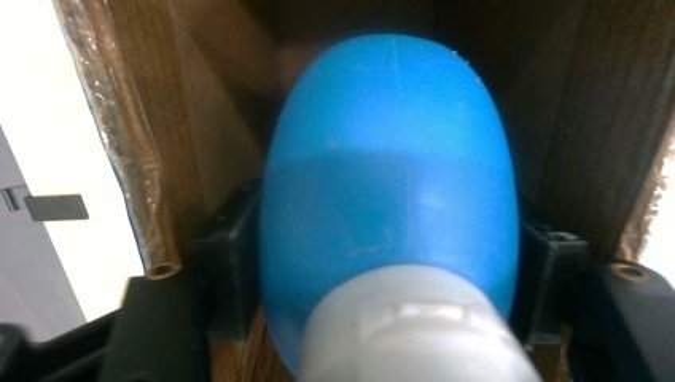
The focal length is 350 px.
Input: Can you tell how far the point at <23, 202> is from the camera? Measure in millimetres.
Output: 290 mm
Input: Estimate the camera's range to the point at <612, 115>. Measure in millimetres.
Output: 76 mm
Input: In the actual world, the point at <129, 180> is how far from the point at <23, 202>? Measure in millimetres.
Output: 318 mm
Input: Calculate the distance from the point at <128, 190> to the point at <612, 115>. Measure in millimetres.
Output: 104 mm
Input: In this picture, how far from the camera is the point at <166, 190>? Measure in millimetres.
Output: 77 mm
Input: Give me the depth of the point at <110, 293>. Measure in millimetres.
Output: 302 mm
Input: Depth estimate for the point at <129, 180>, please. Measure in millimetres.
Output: 66 mm
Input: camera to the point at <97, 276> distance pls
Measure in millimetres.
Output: 295 mm
